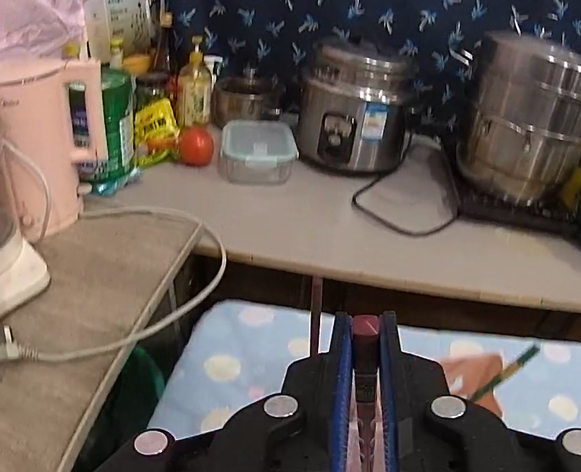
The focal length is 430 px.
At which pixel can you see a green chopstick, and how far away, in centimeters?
(506, 373), 29.4 centimeters

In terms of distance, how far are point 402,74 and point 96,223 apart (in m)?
0.642

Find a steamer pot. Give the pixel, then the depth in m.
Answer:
(537, 125), 0.658 m

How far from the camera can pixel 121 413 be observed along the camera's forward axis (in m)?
0.665

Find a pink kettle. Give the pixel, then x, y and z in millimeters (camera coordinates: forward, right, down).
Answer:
[47,145], at (530, -356, -121)

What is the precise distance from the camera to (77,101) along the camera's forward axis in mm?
579

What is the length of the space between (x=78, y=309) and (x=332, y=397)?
487 millimetres

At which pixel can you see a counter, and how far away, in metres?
(364, 221), 0.760 metres

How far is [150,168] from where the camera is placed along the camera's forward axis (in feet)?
2.783

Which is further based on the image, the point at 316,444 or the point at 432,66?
the point at 432,66

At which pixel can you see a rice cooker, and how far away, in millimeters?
(354, 125), 816 millimeters

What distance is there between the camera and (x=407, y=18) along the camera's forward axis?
36.73 inches

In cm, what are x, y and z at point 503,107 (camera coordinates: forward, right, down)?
(68.6, 38.7, -23.7)

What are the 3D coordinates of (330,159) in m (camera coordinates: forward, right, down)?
(0.866, 0.082, -0.158)

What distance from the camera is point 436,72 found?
1008mm

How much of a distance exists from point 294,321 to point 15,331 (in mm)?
383

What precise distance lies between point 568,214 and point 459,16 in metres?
0.559

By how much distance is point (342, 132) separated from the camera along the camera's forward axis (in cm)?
82.6

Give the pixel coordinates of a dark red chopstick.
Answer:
(366, 428)

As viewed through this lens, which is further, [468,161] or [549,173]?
[468,161]

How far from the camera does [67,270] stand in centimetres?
53.2

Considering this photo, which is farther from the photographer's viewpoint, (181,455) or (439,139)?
(439,139)

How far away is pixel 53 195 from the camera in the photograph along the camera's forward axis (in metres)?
0.571
